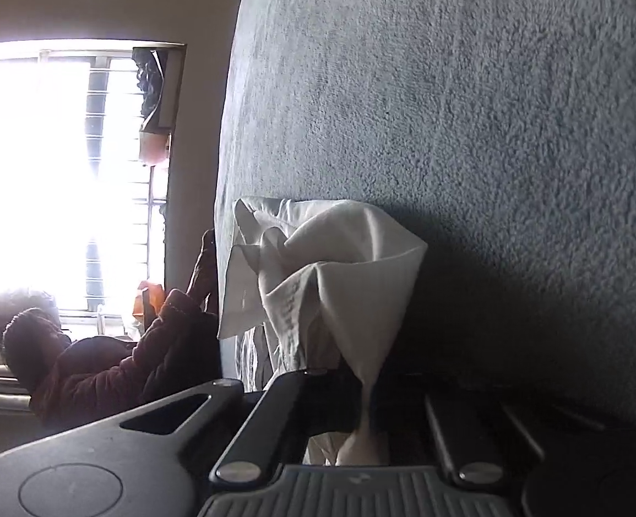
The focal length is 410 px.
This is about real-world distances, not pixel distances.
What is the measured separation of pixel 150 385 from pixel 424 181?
793 millimetres

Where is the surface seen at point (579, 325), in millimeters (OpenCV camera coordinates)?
(57, 15, 77)

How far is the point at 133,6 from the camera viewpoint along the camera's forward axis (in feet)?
3.852

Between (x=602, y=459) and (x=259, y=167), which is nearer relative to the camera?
(x=602, y=459)

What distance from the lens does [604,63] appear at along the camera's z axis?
6.4 centimetres

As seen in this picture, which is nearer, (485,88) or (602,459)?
(602,459)

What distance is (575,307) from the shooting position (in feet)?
0.254

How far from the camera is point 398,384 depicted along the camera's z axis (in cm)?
9.6

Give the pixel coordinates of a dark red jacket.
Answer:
(121, 357)

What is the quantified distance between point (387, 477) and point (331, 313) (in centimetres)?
4.8

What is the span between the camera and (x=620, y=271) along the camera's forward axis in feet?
0.217

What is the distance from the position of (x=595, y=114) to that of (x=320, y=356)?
9.1cm

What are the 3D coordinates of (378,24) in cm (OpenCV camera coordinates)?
(2.4, -10.4, 16.0)

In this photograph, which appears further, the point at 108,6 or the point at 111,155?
the point at 111,155

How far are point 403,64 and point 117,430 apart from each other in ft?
0.487

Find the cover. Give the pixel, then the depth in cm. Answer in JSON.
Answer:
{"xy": [544, 136], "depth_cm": 8.4}

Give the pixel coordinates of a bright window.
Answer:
(33, 181)

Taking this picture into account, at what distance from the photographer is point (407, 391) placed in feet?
0.302

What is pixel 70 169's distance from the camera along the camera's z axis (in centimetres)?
196.9

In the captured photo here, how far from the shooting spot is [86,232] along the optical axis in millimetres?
2151
